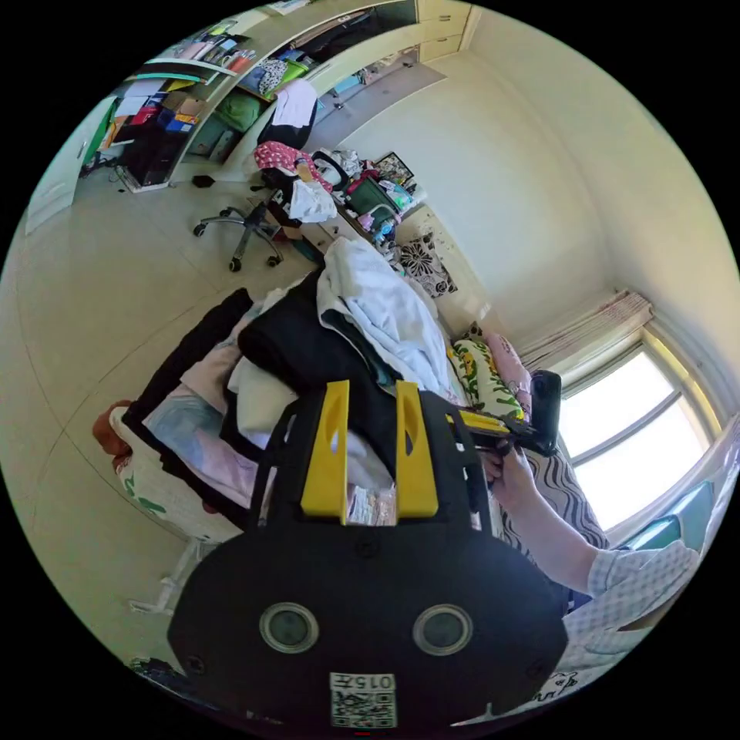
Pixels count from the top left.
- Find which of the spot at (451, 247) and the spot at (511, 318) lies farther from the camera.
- The spot at (511, 318)
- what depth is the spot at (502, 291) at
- Approximately 1.98 meters
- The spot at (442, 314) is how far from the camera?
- Approximately 2.17 meters
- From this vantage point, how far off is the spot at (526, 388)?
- Approximately 1.45 meters
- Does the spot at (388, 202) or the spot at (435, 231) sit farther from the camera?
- The spot at (435, 231)
